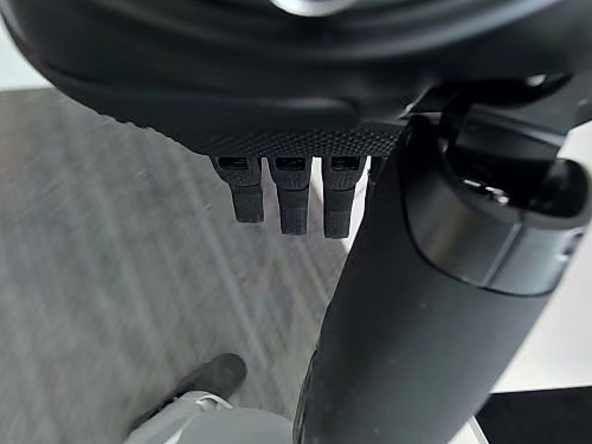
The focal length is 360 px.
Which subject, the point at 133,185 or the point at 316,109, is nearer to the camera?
the point at 316,109

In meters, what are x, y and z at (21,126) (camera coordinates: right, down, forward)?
(-0.459, -0.161, 0.639)

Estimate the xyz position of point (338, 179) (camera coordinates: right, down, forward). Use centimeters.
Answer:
(1.6, -1.6, 13.6)

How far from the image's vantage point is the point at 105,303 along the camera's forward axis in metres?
0.57

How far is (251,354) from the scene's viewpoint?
607 mm

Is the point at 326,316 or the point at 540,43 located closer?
the point at 540,43

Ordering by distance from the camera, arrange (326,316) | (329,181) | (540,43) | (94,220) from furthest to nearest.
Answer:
1. (94,220)
2. (329,181)
3. (326,316)
4. (540,43)

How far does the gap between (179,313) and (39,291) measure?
0.646 ft

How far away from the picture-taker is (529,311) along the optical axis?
0.180 feet

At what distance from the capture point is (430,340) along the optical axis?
0.195 feet

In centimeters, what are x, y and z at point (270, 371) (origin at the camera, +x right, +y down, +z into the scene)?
(-4.1, 25.1, 60.5)

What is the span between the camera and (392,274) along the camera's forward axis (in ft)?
0.20

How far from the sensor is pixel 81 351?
21.37 inches

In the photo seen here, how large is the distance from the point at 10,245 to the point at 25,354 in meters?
0.16

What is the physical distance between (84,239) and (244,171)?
56.4cm

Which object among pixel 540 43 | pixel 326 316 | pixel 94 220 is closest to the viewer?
pixel 540 43

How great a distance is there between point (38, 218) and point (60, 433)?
316mm

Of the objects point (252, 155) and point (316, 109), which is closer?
point (316, 109)

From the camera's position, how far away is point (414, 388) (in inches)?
2.59

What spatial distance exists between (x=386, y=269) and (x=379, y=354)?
0.02 meters

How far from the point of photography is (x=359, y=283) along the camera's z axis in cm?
6.7

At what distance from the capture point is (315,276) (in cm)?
69.2

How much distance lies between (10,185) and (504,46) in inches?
28.72
